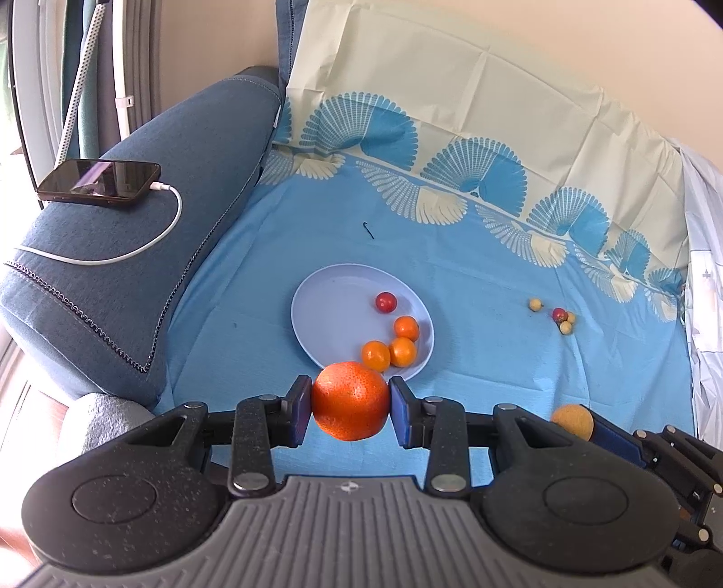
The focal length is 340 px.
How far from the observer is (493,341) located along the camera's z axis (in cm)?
50.0

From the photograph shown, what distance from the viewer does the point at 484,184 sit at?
717 mm

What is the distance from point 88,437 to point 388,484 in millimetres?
301

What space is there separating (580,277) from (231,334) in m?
0.767

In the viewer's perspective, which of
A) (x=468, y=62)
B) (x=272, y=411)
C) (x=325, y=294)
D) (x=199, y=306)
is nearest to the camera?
(x=272, y=411)

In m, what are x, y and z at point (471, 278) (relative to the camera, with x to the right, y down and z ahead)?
(0.214, -0.044, 0.580)

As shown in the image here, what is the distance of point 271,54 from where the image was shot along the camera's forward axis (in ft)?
2.305

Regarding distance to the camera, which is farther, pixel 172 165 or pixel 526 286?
pixel 526 286

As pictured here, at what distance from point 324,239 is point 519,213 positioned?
1.700ft

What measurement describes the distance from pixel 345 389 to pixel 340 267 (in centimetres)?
36.6

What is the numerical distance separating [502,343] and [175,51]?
3.675 ft

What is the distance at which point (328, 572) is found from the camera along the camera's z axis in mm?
38

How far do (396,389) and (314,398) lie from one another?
0.110 ft

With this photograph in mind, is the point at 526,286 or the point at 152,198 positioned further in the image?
the point at 526,286

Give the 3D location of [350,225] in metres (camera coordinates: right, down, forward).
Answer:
(-0.003, -0.138, 0.586)

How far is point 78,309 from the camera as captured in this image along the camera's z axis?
21.9cm

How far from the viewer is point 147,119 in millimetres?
768

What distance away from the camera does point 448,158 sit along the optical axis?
2.251 ft

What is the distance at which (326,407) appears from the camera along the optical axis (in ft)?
0.426

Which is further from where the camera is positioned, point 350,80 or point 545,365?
point 350,80

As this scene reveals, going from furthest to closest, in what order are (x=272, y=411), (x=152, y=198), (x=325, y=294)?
(x=325, y=294) > (x=152, y=198) > (x=272, y=411)

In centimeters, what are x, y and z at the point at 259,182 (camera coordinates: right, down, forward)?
(-18.5, -23.9, 61.8)

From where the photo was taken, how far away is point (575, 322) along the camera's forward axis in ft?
1.905
